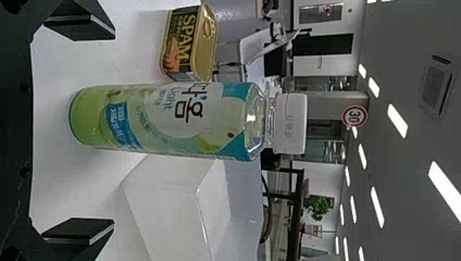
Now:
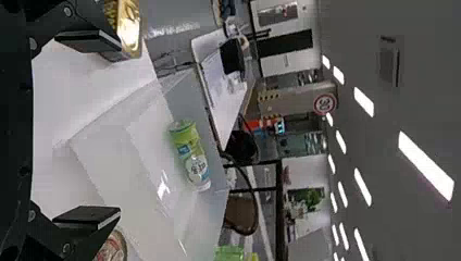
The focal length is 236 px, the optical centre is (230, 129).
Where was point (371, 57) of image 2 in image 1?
[415, 74]
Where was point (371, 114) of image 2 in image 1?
[403, 135]
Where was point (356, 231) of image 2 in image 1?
[360, 248]
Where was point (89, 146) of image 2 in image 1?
[148, 196]
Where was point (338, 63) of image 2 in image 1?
[375, 75]
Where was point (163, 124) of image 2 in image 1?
hidden
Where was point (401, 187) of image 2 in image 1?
[421, 218]
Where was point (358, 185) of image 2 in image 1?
[372, 204]
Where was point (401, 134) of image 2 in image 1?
[434, 164]
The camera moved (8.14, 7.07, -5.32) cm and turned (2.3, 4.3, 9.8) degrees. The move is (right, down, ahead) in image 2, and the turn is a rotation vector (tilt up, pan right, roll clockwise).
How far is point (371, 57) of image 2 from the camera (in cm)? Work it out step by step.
Match in image 1: (415, 74)
Lens distortion: small
Corrected for the turn = (415, 74) rotated by (-2.3, -4.3, -9.8) degrees = (376, 59)
Shift in x = 376 - 371 = 5 px, too small to triangulate
Estimated depth ≈ 439.6 cm
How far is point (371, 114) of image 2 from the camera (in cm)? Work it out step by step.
Match in image 1: (403, 135)
Lens distortion: small
Corrected for the turn = (403, 135) rotated by (-2.3, -4.3, -9.8) degrees = (376, 117)
Shift in x = 376 - 371 = 5 px, too small to triangulate
Estimated depth ≈ 478.9 cm
